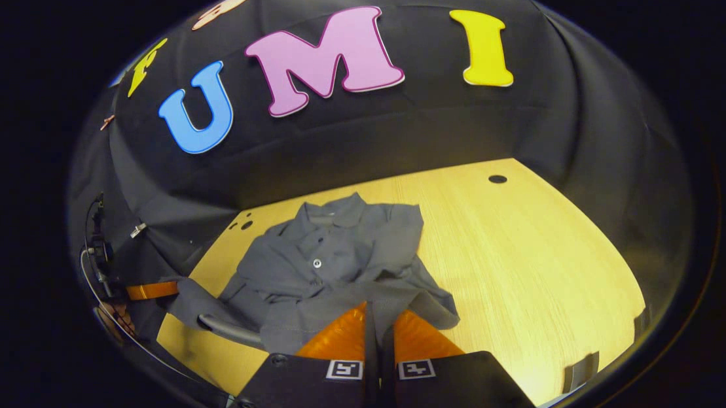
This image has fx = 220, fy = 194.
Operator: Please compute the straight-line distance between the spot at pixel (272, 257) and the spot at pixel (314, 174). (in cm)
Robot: 36.5 cm
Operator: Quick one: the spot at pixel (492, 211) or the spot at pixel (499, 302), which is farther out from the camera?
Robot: the spot at pixel (492, 211)
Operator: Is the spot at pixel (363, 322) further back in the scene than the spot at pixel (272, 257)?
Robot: no
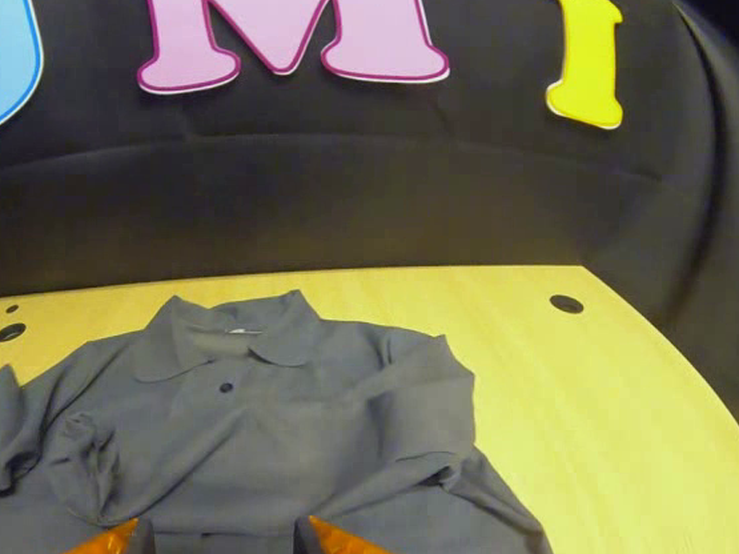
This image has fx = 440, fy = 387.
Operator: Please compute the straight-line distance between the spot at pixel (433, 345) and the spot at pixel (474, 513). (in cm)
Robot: 21.6 cm
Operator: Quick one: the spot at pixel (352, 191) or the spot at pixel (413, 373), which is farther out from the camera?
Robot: the spot at pixel (352, 191)
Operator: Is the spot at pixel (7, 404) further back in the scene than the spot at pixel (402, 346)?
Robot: no
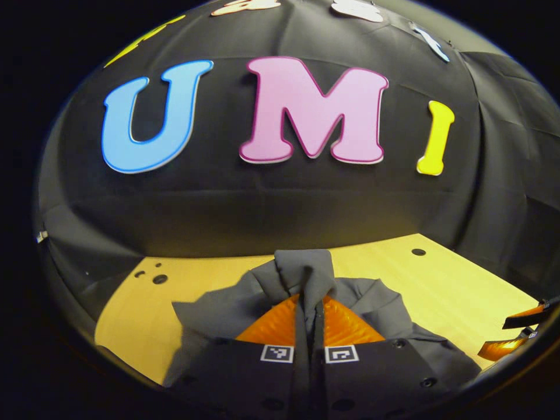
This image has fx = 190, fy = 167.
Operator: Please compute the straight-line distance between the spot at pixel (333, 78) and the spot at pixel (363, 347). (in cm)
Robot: 51.2 cm
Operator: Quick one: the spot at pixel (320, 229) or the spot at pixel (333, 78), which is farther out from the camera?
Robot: the spot at pixel (320, 229)
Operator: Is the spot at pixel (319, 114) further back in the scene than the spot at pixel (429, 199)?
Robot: no
